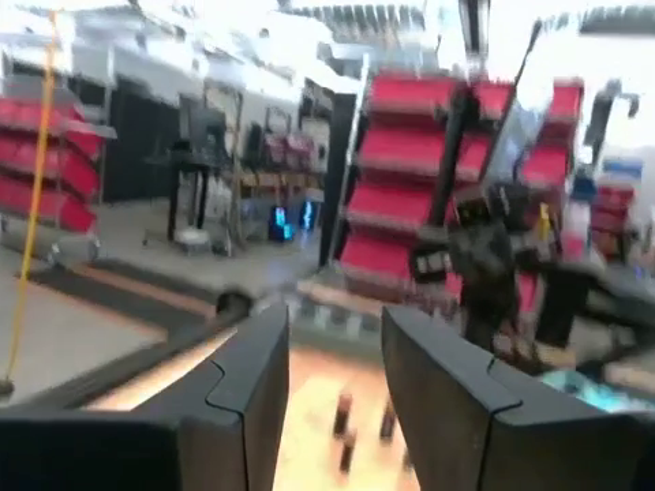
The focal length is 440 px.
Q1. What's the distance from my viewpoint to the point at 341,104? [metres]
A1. 3.877 metres

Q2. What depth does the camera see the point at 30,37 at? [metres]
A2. 3.696 metres

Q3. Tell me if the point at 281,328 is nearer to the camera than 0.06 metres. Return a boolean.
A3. false

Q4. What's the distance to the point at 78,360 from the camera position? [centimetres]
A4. 204.6 centimetres

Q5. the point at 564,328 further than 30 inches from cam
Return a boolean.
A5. true

